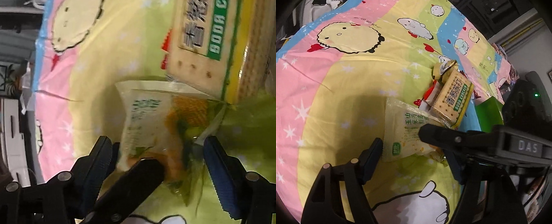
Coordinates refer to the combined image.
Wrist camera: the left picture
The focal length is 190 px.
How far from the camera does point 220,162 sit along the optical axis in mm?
85

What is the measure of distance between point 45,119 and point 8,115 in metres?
1.807

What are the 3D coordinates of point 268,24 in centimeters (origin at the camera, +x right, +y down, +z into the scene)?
(5.6, -3.7, 6.1)

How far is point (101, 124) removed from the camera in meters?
0.200

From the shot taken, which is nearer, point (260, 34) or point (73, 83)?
point (260, 34)

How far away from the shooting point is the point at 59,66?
261 millimetres

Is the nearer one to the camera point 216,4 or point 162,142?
point 216,4

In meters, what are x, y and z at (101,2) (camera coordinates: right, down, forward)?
(-0.049, -0.137, 0.208)

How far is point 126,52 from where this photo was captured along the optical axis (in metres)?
0.175

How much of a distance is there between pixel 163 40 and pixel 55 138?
0.216m

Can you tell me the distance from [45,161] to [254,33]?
339mm

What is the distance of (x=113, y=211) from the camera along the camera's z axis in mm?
85

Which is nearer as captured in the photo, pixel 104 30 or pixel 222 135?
pixel 222 135

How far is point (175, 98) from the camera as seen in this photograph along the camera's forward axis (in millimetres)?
117

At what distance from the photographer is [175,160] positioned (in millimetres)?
112

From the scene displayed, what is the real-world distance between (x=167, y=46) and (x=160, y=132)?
0.070 metres

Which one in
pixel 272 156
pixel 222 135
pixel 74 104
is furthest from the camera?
pixel 74 104

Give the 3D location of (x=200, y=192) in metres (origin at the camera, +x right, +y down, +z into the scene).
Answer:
(0.041, 0.057, 0.117)

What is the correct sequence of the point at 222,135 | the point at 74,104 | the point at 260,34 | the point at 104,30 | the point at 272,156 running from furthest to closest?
the point at 74,104, the point at 104,30, the point at 222,135, the point at 272,156, the point at 260,34

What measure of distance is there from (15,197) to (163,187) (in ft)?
0.343

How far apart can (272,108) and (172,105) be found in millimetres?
63

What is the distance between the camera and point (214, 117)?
111 millimetres

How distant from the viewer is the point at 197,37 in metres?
0.089
